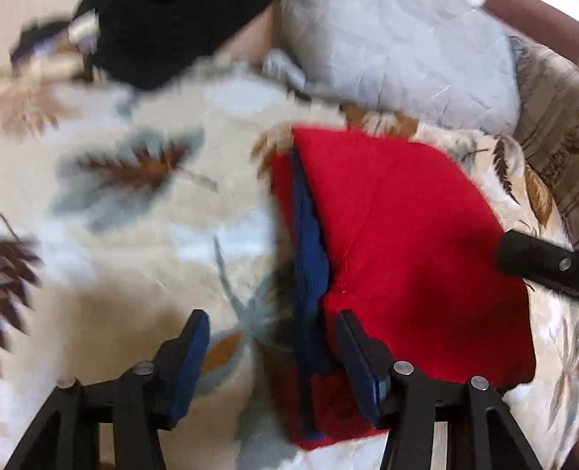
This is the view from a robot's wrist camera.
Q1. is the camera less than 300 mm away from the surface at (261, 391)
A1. Yes.

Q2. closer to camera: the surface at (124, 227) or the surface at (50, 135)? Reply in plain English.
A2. It looks like the surface at (124, 227) is nearer.

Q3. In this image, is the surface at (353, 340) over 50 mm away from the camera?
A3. Yes.

